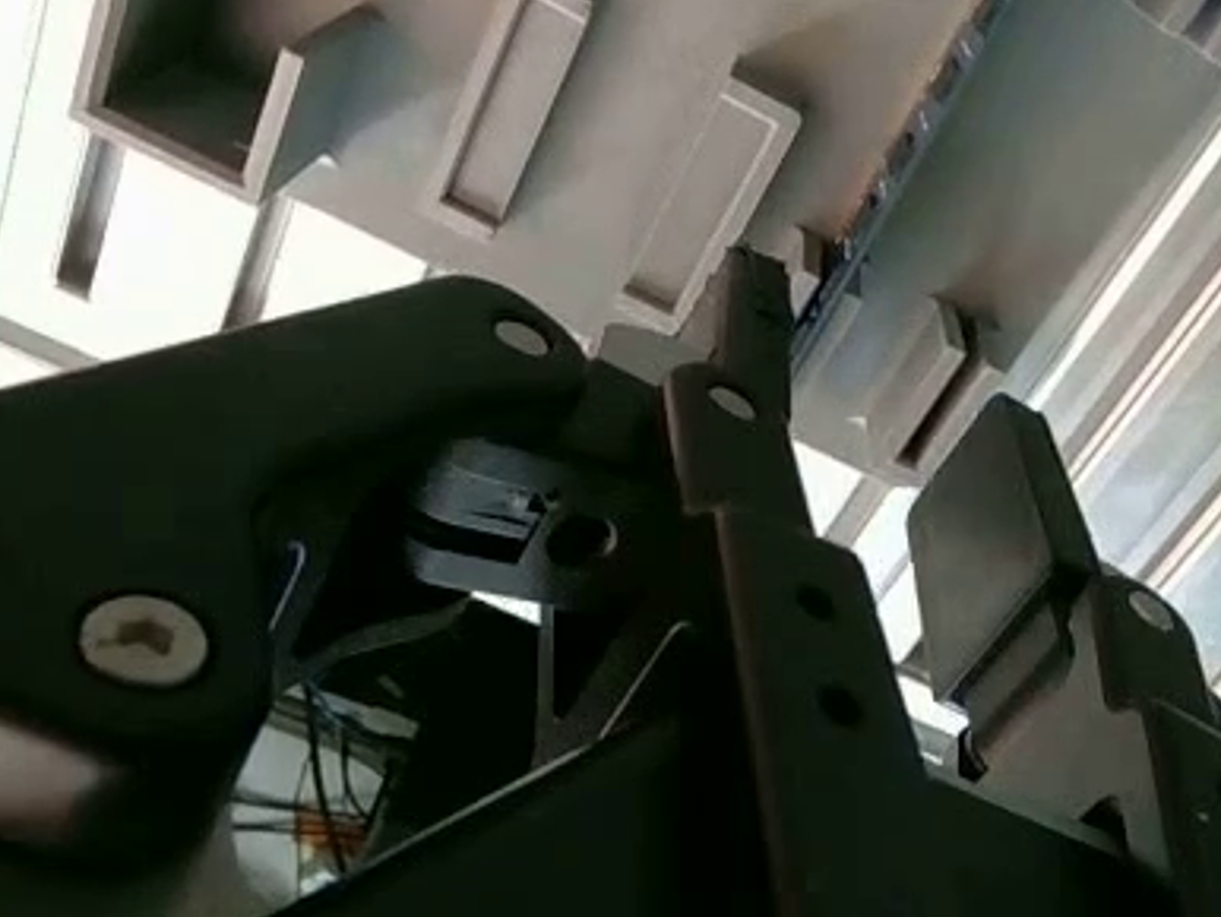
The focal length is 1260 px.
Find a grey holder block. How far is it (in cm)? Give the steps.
Location: (539, 26)
Endpoints: (462, 85), (546, 121)
Span in the image = √((546 − 462)² + (121 − 85)²) = 91 px
Actual span ≈ 1.8 cm
Distance from the camera = focal length × actual span / span in the image = 1260 × 1.8 / 91 = 24.9 cm
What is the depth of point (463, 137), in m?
0.262
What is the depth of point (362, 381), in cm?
9.8
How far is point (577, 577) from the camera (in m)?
0.112
